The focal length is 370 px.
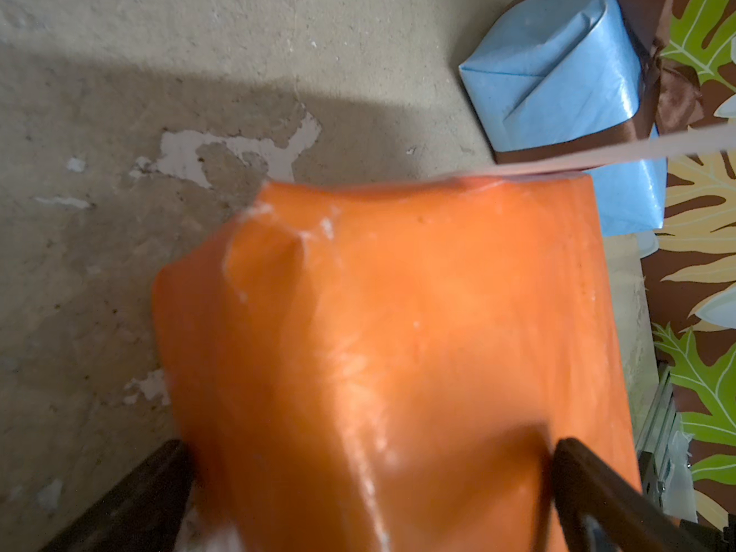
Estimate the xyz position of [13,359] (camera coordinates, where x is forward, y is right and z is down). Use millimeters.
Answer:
(87, -79, 17)

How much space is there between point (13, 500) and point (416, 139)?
184 millimetres

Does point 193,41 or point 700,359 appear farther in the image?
point 700,359

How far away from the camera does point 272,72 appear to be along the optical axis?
13.5 cm

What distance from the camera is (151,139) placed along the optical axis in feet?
0.35

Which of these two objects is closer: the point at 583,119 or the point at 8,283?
the point at 8,283

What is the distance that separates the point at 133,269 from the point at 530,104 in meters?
0.20

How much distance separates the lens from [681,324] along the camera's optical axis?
0.55 m

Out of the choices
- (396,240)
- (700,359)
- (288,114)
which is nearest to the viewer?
(396,240)

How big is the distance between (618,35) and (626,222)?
0.11m

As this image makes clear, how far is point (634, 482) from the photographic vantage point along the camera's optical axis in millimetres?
141

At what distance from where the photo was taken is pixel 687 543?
6.5 centimetres

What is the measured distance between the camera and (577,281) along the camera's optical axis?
4.42 inches

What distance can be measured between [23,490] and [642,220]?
0.958 feet

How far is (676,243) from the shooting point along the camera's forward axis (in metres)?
0.54

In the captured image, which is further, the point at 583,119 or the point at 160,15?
the point at 583,119

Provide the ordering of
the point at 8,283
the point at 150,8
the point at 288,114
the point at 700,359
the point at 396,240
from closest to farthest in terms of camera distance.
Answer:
the point at 396,240
the point at 8,283
the point at 150,8
the point at 288,114
the point at 700,359

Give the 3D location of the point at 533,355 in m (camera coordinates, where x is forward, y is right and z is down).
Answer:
(0.090, 0.040, 0.018)

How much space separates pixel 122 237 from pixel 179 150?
0.095ft

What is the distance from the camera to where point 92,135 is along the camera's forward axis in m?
0.10

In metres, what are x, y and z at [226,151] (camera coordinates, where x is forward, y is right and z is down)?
(0.122, -0.046, -0.039)

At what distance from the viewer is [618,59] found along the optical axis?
0.570 ft
